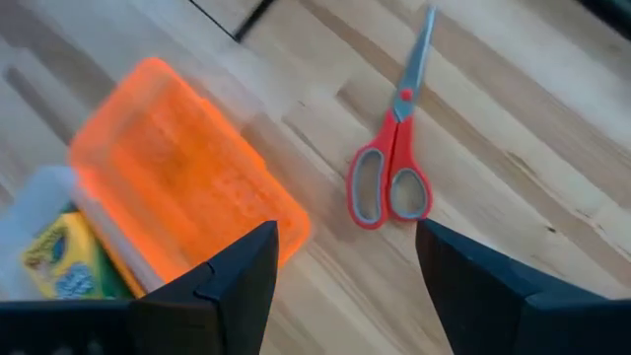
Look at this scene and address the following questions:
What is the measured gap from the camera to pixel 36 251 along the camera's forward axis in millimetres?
300

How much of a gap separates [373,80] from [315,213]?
12.9 centimetres

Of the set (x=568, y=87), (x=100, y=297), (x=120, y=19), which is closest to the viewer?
(x=568, y=87)

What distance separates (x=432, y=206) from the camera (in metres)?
0.27

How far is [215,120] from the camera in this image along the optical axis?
0.30 m

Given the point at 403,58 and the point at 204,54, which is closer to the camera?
the point at 403,58

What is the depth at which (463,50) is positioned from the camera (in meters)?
0.27

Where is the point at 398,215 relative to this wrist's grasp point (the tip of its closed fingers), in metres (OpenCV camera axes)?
(0.055, 0.012, 0.163)

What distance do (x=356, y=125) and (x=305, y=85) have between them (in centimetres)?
6.1

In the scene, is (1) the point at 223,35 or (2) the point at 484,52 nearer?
(2) the point at 484,52

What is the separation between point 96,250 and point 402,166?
0.957 ft

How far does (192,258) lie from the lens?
0.30 meters

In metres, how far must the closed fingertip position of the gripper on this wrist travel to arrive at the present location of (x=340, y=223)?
0.18

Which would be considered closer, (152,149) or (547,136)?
(547,136)

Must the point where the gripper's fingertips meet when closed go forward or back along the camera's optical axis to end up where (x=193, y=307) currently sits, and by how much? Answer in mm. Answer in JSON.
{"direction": "back", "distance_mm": 60}

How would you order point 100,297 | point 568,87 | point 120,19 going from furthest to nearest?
point 120,19
point 100,297
point 568,87

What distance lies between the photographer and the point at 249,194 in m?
0.29

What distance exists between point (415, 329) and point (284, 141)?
8.04 inches

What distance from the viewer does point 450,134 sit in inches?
10.62

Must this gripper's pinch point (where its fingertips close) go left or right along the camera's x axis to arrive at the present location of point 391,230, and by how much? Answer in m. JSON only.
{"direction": "right", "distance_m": 0.050}

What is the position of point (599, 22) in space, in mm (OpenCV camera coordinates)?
(220, -125, 252)

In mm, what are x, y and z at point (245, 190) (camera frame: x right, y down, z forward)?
(-71, 11, 295)

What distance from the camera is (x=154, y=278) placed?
0.28 metres

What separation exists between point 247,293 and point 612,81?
1.063 ft

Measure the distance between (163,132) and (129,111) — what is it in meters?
0.04

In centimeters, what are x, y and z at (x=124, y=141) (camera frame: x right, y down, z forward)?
(-19.7, -3.8, 31.6)

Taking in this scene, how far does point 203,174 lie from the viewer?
0.983 ft
